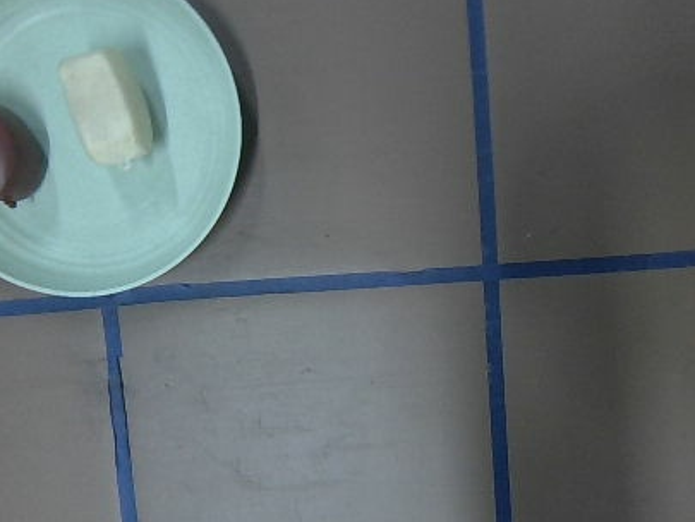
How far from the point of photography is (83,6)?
505mm

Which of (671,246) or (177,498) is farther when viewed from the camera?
(177,498)

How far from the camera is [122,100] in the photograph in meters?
0.465

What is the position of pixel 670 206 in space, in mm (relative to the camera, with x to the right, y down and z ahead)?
(200, -34, 482)

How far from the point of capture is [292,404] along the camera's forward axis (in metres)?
0.506

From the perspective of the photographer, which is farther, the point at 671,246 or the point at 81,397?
the point at 81,397

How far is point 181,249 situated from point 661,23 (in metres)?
0.322

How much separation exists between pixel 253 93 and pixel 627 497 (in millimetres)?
347

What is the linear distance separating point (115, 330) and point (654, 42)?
14.93 inches

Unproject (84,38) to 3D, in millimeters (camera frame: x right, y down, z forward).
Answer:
(-159, -135, 507)

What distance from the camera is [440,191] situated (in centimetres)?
49.4

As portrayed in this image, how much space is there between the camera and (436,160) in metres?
0.494

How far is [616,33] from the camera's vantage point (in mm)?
482

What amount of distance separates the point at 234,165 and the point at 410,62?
12.5 centimetres

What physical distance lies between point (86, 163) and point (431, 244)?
8.63 inches

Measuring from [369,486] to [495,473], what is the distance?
8.1 cm

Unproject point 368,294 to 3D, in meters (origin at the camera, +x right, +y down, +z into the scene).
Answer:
(0.013, 0.021, 0.500)

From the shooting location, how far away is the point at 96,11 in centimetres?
50.5

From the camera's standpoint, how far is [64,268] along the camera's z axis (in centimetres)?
50.7

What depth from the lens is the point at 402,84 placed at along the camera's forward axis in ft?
1.623
